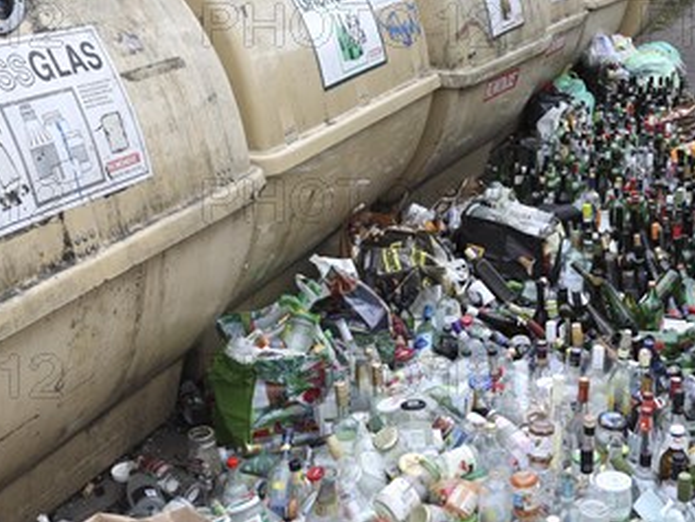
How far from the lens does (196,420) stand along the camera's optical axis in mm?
4518

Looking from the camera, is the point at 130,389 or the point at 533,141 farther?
the point at 533,141

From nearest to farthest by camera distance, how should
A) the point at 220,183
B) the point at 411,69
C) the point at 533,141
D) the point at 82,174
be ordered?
the point at 82,174 → the point at 220,183 → the point at 411,69 → the point at 533,141

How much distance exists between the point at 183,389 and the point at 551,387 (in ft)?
5.26

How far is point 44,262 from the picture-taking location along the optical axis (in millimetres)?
3098

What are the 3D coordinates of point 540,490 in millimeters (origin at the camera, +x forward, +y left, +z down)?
(3862, -718, 853)

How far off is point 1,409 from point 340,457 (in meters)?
1.43

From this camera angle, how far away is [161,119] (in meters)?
3.57

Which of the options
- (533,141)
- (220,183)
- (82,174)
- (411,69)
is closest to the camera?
(82,174)

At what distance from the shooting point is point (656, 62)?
32.8 ft

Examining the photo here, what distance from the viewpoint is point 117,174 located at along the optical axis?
11.0 feet

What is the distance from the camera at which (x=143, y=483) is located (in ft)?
13.4

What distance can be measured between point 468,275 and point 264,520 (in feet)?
6.91

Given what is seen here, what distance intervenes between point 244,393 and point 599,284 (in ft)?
7.33

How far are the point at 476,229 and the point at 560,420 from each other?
177cm

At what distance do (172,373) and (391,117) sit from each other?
1760 mm

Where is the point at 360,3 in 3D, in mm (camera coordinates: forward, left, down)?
(5177, -67, -1272)

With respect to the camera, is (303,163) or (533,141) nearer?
(303,163)

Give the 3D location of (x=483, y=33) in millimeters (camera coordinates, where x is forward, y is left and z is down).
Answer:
(6418, -839, -1400)

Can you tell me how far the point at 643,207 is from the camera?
653 centimetres

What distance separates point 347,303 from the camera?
15.9 feet

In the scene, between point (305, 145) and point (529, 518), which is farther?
point (305, 145)

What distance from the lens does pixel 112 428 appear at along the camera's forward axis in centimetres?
421
